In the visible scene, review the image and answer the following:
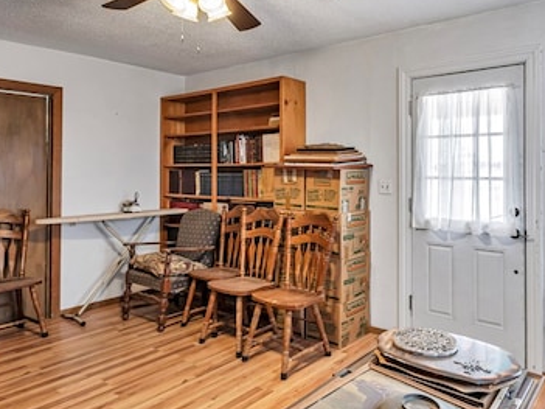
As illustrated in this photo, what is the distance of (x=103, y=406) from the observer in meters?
2.76

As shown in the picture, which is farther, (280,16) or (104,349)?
(104,349)

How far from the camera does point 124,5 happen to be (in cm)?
225

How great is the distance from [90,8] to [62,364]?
239 cm

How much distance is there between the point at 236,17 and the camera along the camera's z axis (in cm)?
221

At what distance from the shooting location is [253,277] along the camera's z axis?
12.2 ft

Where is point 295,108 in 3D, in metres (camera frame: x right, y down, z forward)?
(0.22, -0.86, 3.90)

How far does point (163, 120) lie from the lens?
5024 millimetres

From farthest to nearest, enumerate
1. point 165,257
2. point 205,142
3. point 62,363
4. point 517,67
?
point 205,142 → point 165,257 → point 62,363 → point 517,67

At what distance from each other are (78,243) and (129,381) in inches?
73.3

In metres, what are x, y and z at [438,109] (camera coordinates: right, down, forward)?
(1.22, -0.69, 3.09)

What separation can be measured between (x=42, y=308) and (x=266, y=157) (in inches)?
93.2

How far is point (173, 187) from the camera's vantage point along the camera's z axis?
5071 mm

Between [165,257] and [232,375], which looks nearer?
[232,375]

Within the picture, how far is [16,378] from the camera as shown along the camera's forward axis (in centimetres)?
317

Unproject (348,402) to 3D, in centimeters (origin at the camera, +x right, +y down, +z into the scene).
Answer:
(22, 54, 127)

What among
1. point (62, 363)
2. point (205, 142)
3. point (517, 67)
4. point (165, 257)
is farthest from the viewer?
point (205, 142)

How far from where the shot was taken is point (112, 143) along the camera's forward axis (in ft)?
15.3

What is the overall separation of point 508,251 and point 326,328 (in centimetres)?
147

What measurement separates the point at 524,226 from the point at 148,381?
2567mm

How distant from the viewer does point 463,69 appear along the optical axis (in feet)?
9.60

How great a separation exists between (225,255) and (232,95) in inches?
63.1
